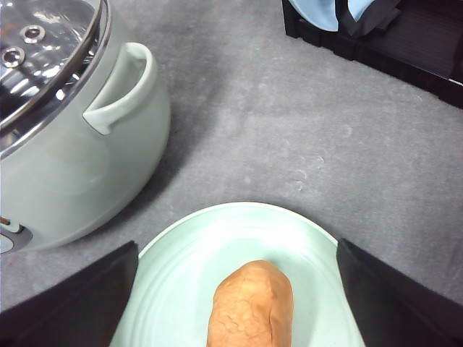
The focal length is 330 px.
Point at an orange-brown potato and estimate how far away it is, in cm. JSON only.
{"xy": [251, 316], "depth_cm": 19.8}
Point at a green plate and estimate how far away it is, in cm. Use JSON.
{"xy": [200, 249], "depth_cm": 27.9}
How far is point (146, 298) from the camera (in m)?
0.266
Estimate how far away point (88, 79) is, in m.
0.226
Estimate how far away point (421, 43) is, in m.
0.337
